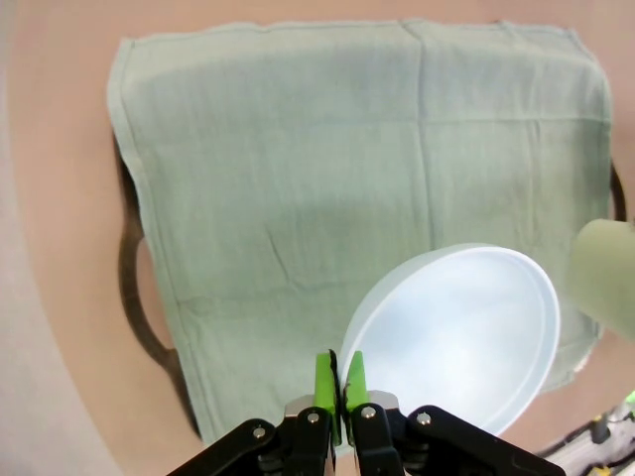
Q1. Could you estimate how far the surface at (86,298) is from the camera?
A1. about 227 mm

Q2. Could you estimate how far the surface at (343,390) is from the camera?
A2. about 120 mm

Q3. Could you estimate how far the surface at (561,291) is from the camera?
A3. about 276 mm

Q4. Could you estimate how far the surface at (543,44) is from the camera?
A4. about 235 mm

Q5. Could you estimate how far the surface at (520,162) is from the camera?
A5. about 257 mm

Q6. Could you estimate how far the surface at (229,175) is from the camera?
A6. about 228 mm

